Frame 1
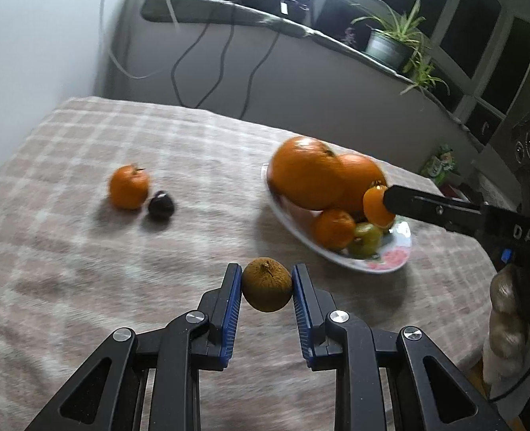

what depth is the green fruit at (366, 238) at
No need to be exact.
8 in
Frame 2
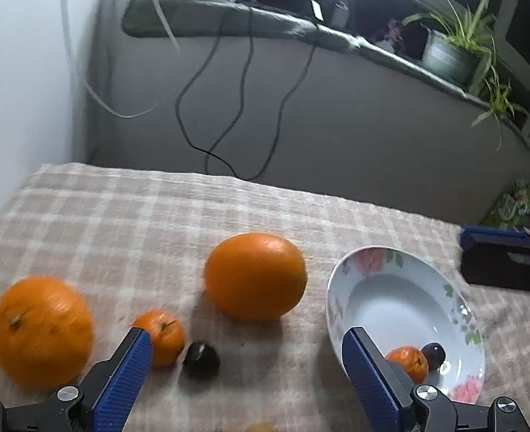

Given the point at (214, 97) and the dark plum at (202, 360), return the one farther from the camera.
The point at (214, 97)
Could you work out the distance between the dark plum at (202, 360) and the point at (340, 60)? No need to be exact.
22 in
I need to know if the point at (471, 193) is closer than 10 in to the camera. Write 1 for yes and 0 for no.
0
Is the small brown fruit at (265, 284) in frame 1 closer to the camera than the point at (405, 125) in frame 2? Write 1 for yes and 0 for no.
1
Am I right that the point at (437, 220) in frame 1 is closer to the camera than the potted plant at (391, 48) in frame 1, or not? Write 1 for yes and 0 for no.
1
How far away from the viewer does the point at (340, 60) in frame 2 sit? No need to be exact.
20 in
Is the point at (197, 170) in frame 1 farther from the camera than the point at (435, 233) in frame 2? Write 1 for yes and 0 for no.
0
